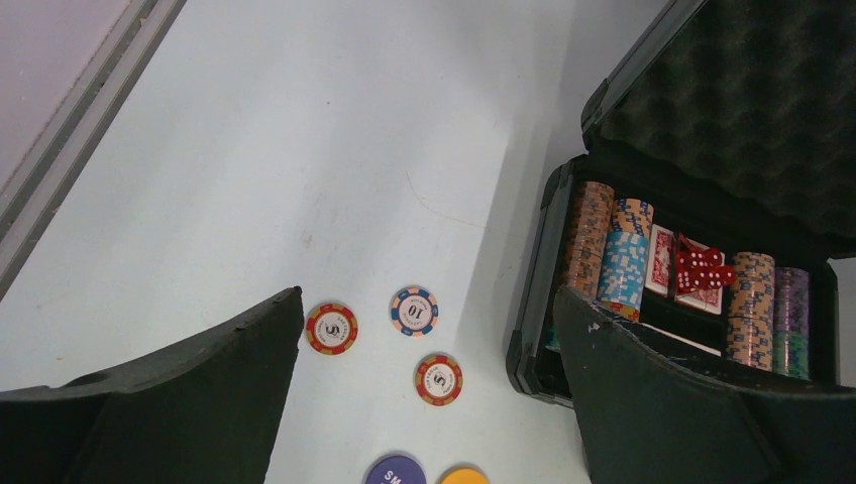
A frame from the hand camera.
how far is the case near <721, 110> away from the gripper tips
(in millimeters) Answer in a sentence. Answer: The separation between the fingertips and the case near <721, 110> measures 336 mm.
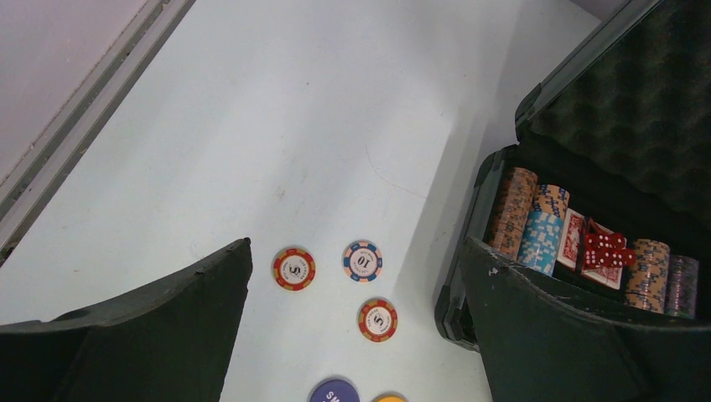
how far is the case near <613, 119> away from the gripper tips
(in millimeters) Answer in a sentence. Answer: The separation between the fingertips and the case near <613, 119> measures 339 mm.
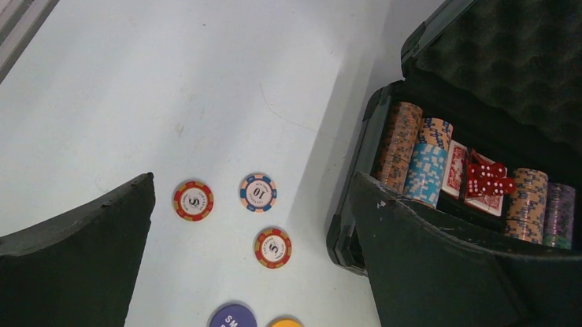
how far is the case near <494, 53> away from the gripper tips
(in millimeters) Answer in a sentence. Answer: The separation between the fingertips and the case near <494, 53> measures 335 mm.
